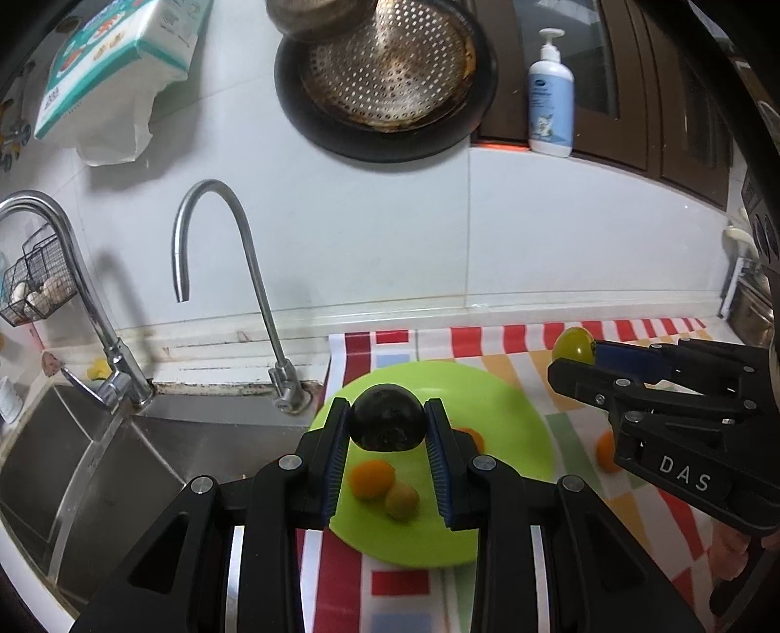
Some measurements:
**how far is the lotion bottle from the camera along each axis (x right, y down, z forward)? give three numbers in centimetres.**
(19.7, -27.8, 23.5)

